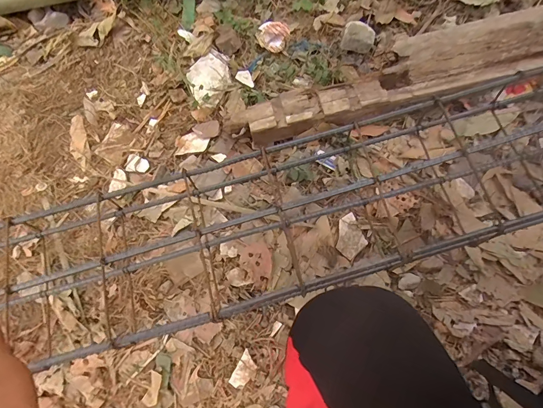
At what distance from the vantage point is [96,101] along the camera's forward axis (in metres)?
0.772

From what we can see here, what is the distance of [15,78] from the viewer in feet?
2.591

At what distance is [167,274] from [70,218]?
0.247 metres

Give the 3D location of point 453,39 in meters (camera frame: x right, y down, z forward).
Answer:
(0.408, -0.367, 0.746)

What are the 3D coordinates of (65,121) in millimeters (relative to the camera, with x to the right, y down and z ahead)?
(-470, -188, 760)

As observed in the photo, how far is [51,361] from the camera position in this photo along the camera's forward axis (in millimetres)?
473

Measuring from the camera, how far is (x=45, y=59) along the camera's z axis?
796 mm

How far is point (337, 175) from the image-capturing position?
719mm

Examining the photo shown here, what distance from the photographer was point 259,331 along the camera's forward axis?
2.028ft

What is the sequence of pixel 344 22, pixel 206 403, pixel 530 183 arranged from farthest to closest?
1. pixel 344 22
2. pixel 530 183
3. pixel 206 403

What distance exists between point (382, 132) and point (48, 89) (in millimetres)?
777

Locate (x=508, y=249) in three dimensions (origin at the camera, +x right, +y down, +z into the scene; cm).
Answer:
(45.1, 8.6, 63.4)

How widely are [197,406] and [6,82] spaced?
0.838 metres

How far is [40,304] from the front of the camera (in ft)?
2.119

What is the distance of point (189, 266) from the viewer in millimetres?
663

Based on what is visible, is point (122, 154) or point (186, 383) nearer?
point (186, 383)

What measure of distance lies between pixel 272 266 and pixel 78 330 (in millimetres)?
386

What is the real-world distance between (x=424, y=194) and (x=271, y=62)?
0.452 m

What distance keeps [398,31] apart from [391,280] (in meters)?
0.569

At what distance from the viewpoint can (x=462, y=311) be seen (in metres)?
0.616

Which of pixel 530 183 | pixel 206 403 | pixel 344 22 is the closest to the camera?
pixel 206 403

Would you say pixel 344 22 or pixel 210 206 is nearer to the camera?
pixel 210 206

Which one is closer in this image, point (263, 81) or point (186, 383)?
point (186, 383)
